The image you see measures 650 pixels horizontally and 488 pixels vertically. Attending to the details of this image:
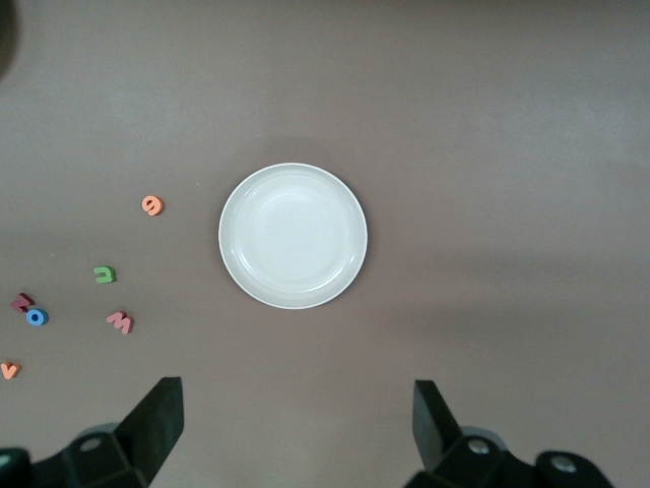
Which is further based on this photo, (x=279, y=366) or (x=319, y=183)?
(x=279, y=366)

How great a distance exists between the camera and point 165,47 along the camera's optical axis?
1.666 ft

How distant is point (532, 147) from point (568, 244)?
0.144m

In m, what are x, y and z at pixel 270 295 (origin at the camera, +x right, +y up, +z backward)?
(-0.080, -0.070, -0.551)

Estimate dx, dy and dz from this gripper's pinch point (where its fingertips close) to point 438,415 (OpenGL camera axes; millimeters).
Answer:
(45, 7, 43)

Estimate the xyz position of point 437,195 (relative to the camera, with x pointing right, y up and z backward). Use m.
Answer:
(0.149, 0.068, -0.535)

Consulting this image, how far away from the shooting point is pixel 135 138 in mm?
530

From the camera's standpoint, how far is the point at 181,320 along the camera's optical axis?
1.892 ft

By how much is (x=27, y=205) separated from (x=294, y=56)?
1.400ft

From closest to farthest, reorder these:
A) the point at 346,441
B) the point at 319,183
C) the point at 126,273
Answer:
the point at 319,183, the point at 126,273, the point at 346,441

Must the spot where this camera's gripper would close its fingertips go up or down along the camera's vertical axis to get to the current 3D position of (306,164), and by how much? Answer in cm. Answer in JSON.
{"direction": "up", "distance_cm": 16.5}

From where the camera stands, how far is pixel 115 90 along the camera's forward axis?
519 millimetres

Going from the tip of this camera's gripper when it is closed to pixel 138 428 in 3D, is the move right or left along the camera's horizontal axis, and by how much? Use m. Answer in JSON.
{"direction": "left", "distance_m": 0.045}

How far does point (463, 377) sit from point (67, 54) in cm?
70.8

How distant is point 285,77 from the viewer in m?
0.511

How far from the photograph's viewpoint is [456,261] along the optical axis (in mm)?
550

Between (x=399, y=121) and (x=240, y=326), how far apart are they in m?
0.365

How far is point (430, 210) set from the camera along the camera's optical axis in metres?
0.539

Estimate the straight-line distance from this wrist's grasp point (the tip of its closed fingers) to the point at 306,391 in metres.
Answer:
0.459

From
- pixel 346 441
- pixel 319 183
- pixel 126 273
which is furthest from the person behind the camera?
pixel 346 441

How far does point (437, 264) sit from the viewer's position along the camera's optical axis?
552 mm

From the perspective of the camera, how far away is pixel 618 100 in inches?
19.99

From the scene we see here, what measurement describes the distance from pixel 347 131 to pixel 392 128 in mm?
59

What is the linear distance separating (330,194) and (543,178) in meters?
0.289

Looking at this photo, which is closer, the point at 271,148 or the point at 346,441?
the point at 271,148

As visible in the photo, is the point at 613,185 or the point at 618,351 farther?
the point at 618,351

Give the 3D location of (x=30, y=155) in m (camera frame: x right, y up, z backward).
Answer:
(-0.410, 0.125, -0.537)
